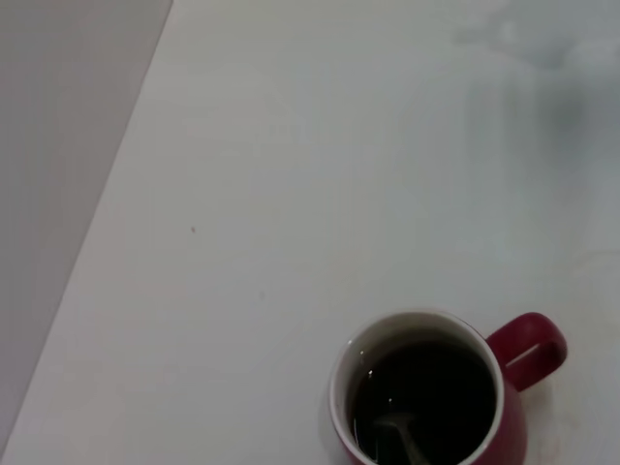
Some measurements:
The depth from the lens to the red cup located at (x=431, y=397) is 32.0 centimetres.
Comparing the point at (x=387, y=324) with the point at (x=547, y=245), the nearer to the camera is the point at (x=387, y=324).
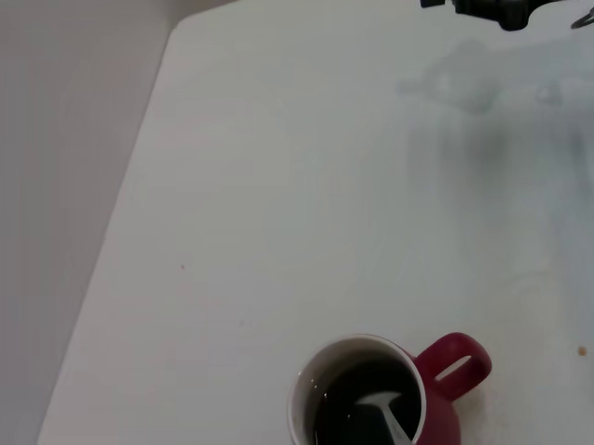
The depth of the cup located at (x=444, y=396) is 33.2 centimetres.
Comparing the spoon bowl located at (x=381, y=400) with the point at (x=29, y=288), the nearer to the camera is the spoon bowl located at (x=381, y=400).
